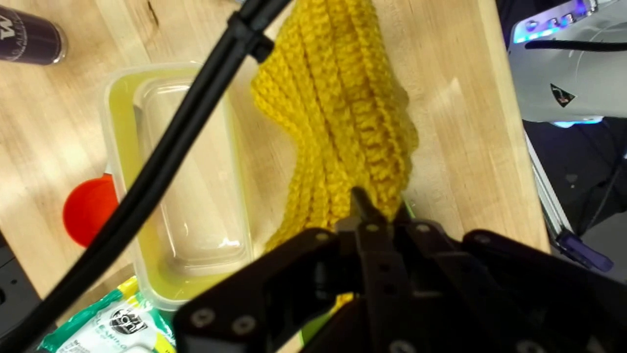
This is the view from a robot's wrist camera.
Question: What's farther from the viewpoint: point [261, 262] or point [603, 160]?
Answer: Point [603, 160], it's more distant.

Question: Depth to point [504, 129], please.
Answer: Depth: 42 cm.

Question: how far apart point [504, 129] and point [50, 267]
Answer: 55 cm or so.

